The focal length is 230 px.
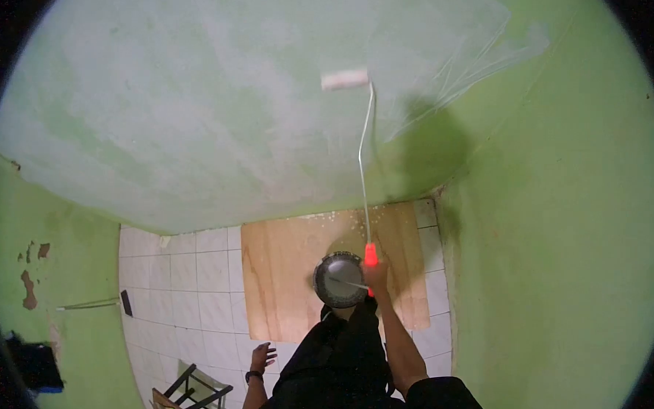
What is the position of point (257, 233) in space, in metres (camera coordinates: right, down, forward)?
(-0.494, 0.201, 1.548)

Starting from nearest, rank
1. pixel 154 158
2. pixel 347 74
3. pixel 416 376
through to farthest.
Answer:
pixel 416 376
pixel 347 74
pixel 154 158

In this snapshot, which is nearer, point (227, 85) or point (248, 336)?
point (227, 85)

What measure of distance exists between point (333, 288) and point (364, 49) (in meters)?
1.22

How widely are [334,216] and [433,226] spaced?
2.232 ft

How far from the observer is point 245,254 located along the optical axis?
1504mm

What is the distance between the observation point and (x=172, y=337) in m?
1.34

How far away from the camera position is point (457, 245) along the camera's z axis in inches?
46.23

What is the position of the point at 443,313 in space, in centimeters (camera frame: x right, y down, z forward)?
(75.6, 69.6, 120.6)

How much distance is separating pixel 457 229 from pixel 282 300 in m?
1.20

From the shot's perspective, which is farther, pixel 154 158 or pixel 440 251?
pixel 440 251

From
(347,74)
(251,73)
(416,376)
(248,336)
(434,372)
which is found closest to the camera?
(416,376)

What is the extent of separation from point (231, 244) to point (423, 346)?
1512 millimetres

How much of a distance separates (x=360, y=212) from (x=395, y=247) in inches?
13.03

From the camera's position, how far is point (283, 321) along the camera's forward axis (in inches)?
53.07

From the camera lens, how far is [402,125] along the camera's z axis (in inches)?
28.53

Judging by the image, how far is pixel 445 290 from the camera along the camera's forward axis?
1.27 metres

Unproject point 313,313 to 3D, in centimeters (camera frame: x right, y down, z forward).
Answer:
(-8.7, 69.8, 134.0)

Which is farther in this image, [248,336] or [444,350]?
[248,336]

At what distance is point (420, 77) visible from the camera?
49.3 cm

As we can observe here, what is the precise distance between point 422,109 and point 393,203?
3.199ft

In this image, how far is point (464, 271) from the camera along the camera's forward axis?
1.09 meters

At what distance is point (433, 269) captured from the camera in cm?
132.0
